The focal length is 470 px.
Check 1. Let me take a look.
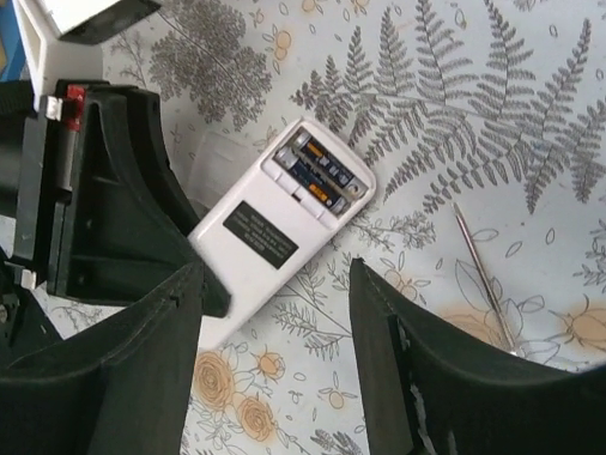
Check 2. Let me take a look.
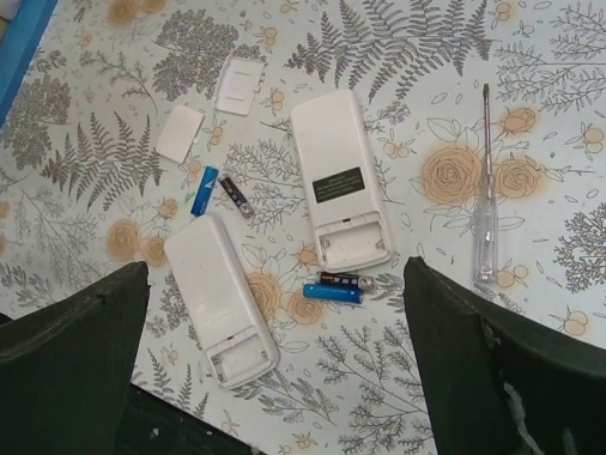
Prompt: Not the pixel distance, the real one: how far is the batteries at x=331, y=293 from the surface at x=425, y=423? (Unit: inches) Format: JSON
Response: {"value_in": 4.1}

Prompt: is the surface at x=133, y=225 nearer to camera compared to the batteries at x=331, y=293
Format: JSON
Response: {"value": false}

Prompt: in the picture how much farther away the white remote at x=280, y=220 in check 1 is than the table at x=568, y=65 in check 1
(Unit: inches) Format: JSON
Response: {"value_in": 1.6}

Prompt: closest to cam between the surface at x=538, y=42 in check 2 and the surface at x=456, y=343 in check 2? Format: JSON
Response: {"value": "surface at x=456, y=343 in check 2"}

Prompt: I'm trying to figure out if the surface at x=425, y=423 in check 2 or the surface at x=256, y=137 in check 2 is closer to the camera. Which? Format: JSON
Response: {"value": "surface at x=425, y=423 in check 2"}

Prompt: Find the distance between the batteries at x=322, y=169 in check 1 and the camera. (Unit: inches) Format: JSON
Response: {"value_in": 8.9}

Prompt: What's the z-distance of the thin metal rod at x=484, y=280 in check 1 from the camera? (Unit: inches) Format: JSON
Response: {"value_in": 8.4}

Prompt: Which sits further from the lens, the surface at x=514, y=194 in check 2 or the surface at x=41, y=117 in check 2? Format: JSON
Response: {"value": "surface at x=41, y=117 in check 2"}

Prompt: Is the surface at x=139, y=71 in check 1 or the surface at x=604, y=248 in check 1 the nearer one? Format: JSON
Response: {"value": "surface at x=604, y=248 in check 1"}

